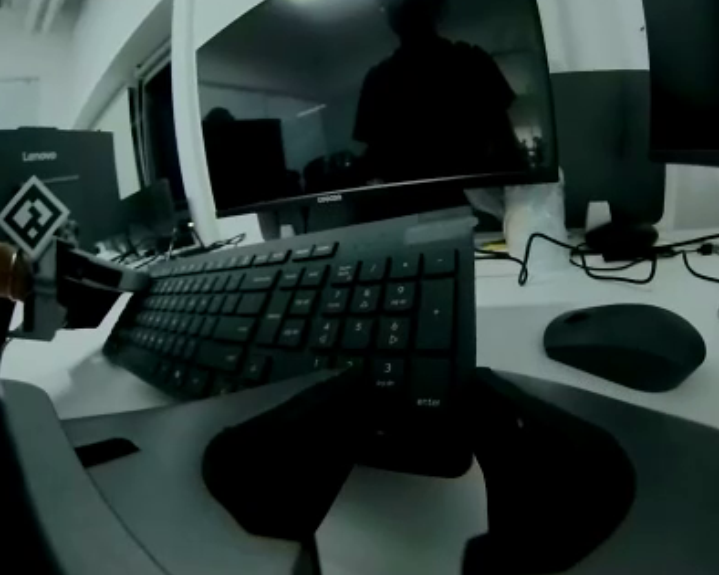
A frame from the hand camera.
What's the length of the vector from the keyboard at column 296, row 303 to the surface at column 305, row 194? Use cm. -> 33.3 centimeters
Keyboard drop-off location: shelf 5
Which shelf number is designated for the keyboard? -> The keyboard is designated for shelf 5.
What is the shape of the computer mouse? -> A rounded, elongated oval
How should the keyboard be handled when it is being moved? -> It should be gripped firmly by its edges, without pressing down on the keys.
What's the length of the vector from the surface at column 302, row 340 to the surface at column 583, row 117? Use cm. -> 43.6 centimeters
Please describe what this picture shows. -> The picture shows a gripper holding a dark keyboard above a white desk, with a mouse, cables and several monitors nearby and a person's silhouette reflected in a dark screen.
